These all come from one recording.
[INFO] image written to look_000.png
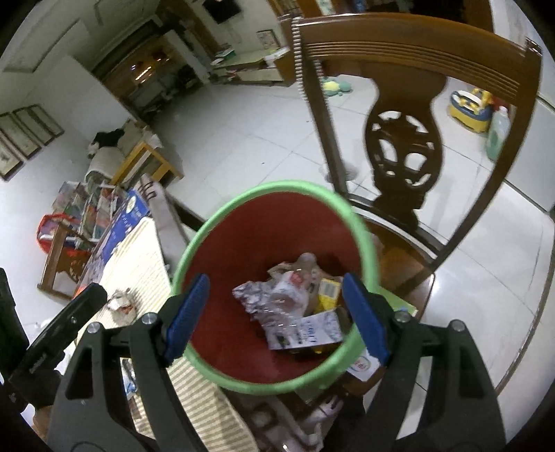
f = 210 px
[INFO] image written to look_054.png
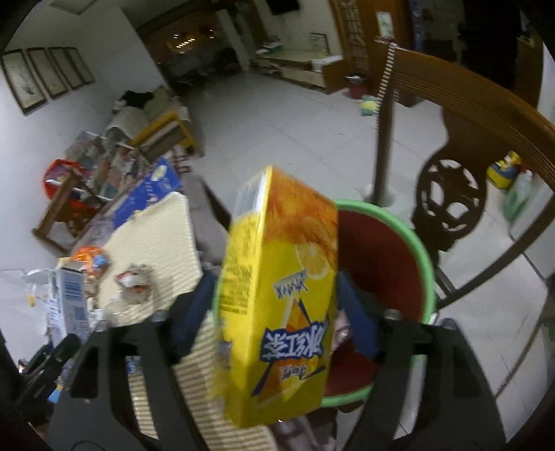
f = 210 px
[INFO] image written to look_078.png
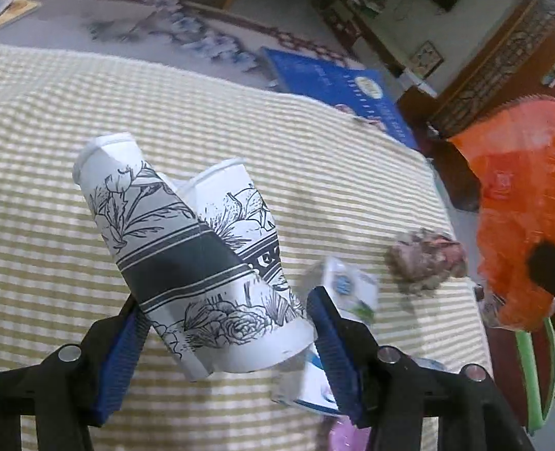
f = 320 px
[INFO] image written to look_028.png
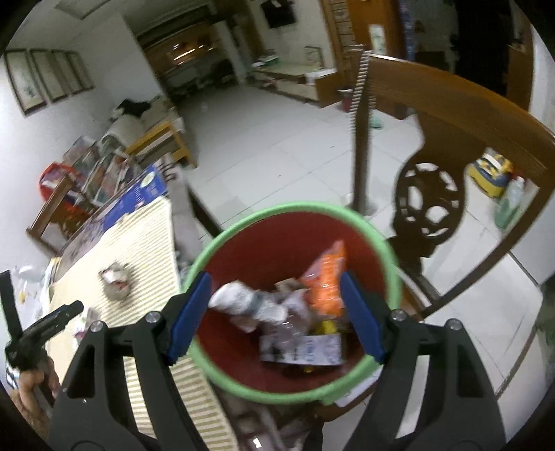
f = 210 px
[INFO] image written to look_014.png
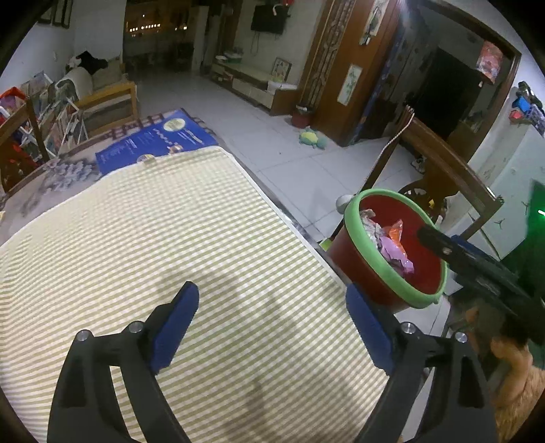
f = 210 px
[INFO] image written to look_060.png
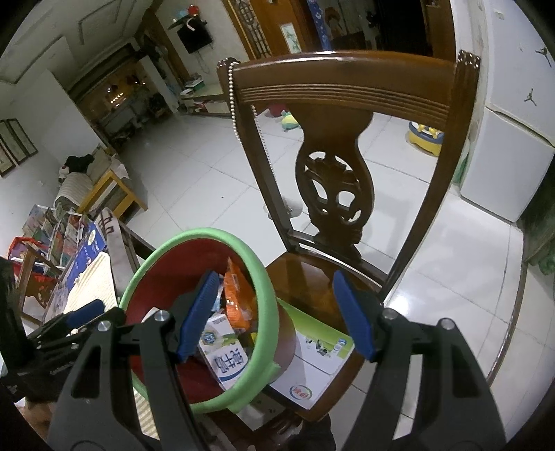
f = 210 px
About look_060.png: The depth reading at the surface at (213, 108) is 2.62 meters.
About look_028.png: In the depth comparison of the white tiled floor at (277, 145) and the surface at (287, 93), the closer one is the white tiled floor at (277, 145).
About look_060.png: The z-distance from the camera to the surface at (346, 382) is 0.30 meters.
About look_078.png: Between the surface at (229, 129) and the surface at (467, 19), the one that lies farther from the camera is the surface at (467, 19).
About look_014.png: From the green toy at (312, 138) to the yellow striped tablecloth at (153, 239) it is 2.02 meters.
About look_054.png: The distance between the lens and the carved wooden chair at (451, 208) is 0.34 meters.
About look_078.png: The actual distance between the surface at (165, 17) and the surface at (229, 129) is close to 0.26 meters.
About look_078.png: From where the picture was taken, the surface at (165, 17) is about 0.38 meters away.
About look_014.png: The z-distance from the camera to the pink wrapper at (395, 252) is 0.33 meters.
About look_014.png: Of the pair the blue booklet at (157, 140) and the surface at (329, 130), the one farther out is the surface at (329, 130).
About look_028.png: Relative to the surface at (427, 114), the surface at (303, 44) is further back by 1.82 meters.
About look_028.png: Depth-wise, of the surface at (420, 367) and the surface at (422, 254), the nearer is the surface at (422, 254).
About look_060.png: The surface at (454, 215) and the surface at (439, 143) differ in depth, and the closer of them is the surface at (454, 215).
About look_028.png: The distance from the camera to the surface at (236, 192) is 1.61 meters.
